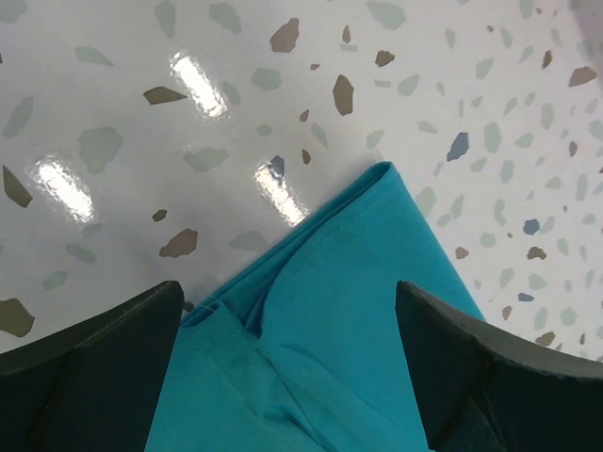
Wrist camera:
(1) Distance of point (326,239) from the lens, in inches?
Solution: Close to 8.1 inches.
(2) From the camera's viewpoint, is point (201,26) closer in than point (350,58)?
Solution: Yes.
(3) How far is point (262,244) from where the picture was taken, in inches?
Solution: Roughly 7.9 inches from the viewpoint.
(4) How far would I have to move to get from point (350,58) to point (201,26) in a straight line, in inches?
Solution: The distance is about 3.1 inches.
